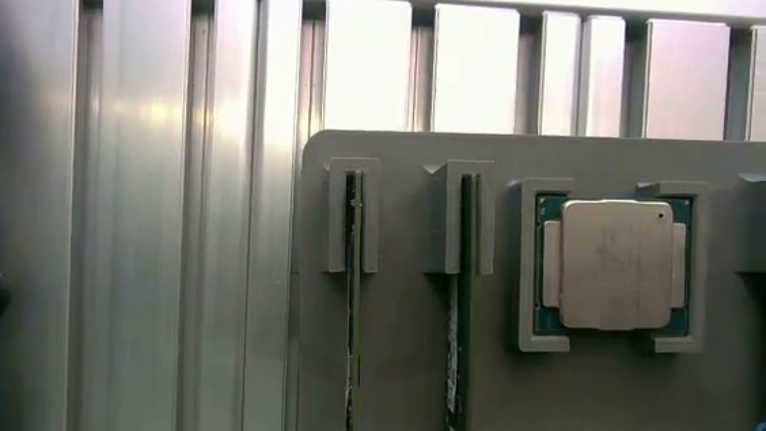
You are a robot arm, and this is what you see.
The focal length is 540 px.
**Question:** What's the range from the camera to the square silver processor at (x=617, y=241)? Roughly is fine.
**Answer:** ~18 cm.

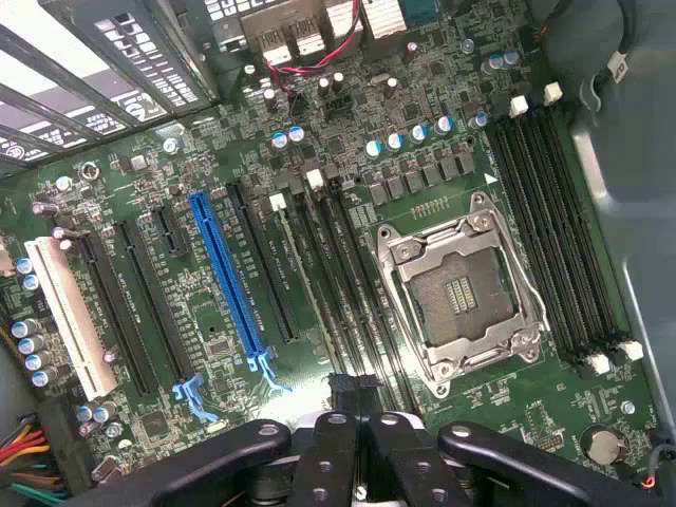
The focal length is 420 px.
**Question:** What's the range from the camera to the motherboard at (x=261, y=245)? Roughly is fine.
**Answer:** ~23 cm.

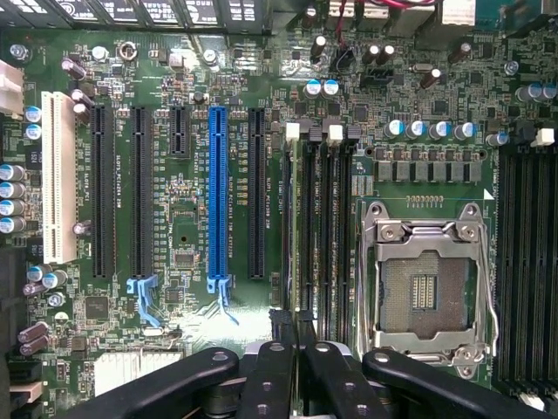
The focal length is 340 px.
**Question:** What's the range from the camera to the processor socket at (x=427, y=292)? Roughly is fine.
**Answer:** ~19 cm.

